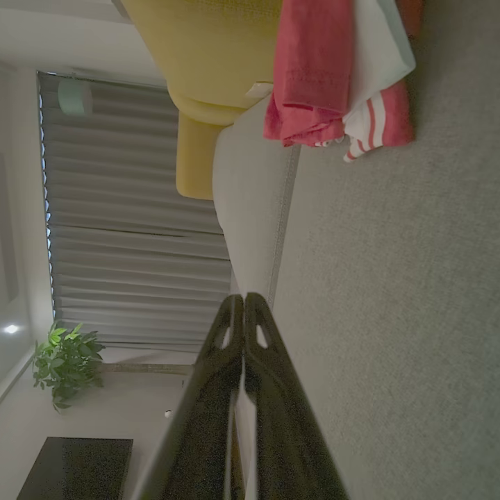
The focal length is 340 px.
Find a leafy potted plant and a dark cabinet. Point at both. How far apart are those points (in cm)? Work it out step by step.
Leafy potted plant: at (67, 362), depth ~ 333.3 cm
Dark cabinet: at (80, 469), depth ~ 259.7 cm
Gap in the image plane ~ 78.7 cm
Depth gap = 333.3 - 259.7 = 73.6 cm
Distance = sqrt(gap in the image plane**2 + depth gap**2) = sqrt(78.7**2 + 73.6**2) = 107.8 cm
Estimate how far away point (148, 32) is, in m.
0.620
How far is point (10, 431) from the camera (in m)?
2.916
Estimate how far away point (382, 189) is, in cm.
20.6
